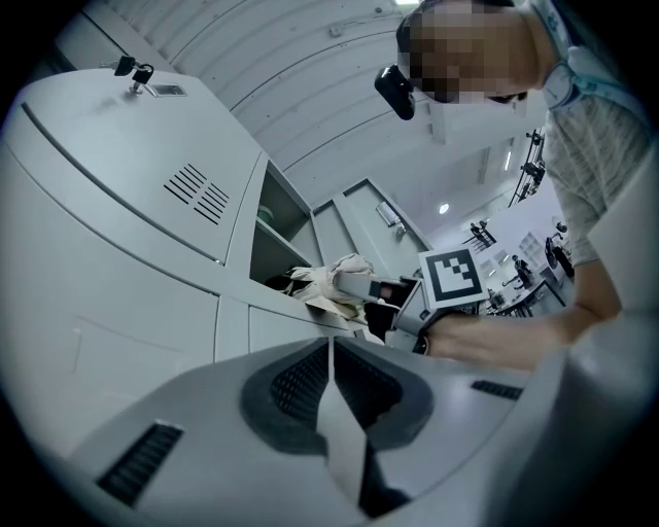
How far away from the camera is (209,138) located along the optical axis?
17.0 centimetres

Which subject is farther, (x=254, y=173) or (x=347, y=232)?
(x=347, y=232)

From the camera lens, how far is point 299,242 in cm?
56.1

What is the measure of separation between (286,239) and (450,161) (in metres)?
2.371

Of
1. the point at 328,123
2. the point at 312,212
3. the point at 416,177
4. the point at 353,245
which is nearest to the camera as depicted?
the point at 353,245

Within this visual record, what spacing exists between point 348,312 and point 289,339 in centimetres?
11.3

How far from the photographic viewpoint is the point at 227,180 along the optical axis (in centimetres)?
18.1

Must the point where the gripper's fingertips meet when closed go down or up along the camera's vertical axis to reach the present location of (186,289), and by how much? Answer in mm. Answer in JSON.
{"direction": "up", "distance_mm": 34}

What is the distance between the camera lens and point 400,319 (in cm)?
16.4

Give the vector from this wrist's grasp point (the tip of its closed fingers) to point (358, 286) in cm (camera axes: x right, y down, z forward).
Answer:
(2.9, -2.2, 9.7)

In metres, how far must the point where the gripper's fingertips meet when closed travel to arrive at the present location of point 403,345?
0.110

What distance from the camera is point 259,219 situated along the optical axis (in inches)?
12.64

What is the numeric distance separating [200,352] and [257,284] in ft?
0.294

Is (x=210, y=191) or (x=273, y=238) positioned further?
(x=273, y=238)

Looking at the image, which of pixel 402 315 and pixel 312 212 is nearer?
pixel 402 315

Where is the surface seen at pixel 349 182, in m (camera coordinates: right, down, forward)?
(0.210, -0.923, 1.655)

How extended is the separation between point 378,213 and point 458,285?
346 millimetres

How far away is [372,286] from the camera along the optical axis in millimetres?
198

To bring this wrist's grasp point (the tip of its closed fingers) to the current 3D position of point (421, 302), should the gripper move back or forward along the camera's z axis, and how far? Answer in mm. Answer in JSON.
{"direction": "forward", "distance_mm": 46}

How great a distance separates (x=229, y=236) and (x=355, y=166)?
5.712 feet

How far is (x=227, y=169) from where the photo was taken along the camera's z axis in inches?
7.46

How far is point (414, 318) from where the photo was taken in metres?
0.154

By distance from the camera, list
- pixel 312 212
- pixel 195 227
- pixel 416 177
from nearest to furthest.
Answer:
pixel 195 227, pixel 312 212, pixel 416 177

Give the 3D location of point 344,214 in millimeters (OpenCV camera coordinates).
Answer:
(42, -156, 484)

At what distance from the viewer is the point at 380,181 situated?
171.8 centimetres

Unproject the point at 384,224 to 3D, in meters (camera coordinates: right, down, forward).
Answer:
(0.147, -0.106, 0.410)

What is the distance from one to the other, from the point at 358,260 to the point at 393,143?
5.902 ft
